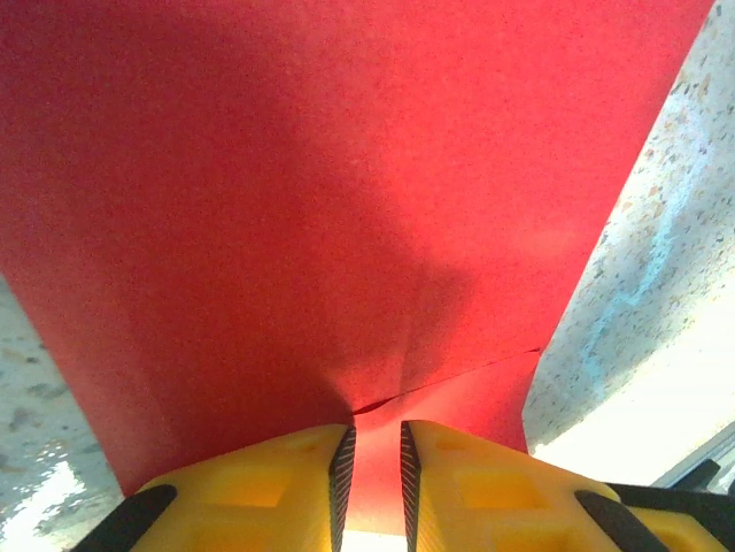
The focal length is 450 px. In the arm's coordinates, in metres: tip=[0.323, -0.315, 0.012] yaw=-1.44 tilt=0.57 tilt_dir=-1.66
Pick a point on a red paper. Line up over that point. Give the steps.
Red paper: pixel (345, 208)
Going straight down, the gripper lands at: (367, 432)
Offset right in the picture ≈ -0.004 m
Offset up in the picture ≈ 0.053 m
Picture right, in the arm's axes = (cos(yaw), sin(yaw)) = (cos(-1.44), sin(-1.44)) = (0.130, -0.991)
Picture up, in the arm's axes = (-sin(yaw), cos(yaw)) = (0.991, 0.130)
Move = offset right × picture right + offset up × picture up = -0.004 × (0.130, -0.991) + 0.053 × (0.991, 0.130) = (0.052, 0.011) m
Target = tip + move = (0.323, -0.315) + (0.052, 0.011) = (0.375, -0.304) m
Distance to move = √(0.052² + 0.011²) = 0.053 m
Lined up before moving (within 0.02 m)? 0.053 ≥ 0.02, so no
